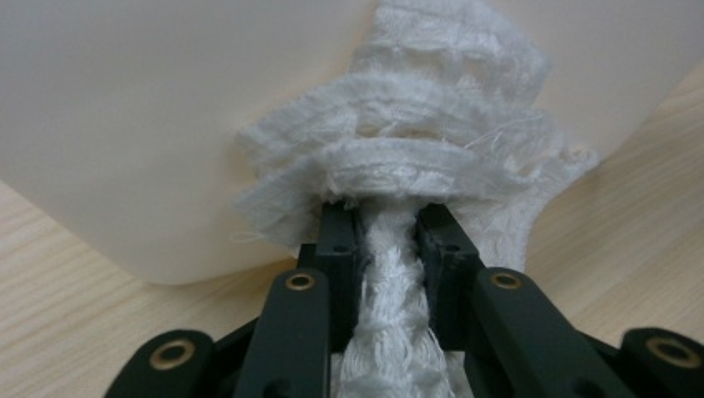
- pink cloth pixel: Not in the image
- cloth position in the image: (391, 274)
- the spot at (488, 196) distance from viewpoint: 0.102 m
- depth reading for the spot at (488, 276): 0.071 m
